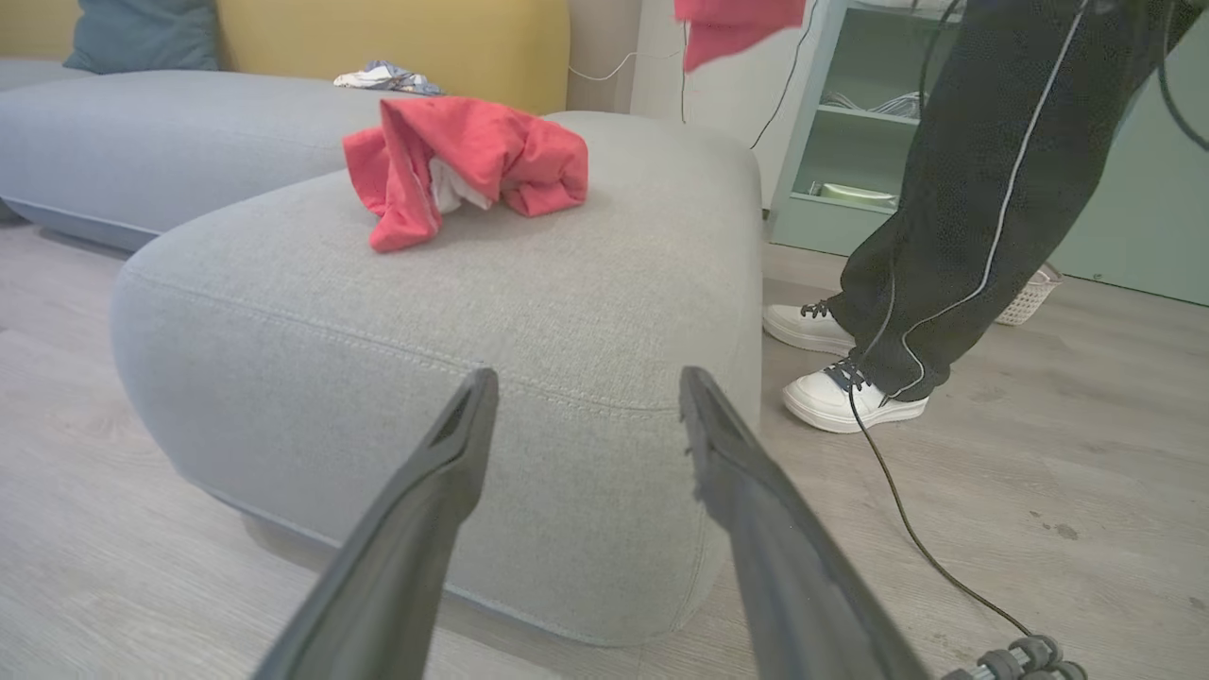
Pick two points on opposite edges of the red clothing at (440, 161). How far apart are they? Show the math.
Real span ≈ 18.6 cm
Endpoints: (352, 183), (568, 131)
Span in pixels = sqrt((568 - 352)^2 + (183 - 131)^2) = 222 px
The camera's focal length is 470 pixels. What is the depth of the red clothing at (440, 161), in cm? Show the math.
Depth = focal length * real span / span in pixels = 470 * 18.6 / 222 = 39.4 cm
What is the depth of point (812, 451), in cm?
72.4
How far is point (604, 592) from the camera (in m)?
0.332
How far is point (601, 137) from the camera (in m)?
0.785
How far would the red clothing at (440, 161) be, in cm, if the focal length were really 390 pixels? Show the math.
Depth = focal length * real span / span in pixels = 390 * 18.6 / 222 = 32.7 cm
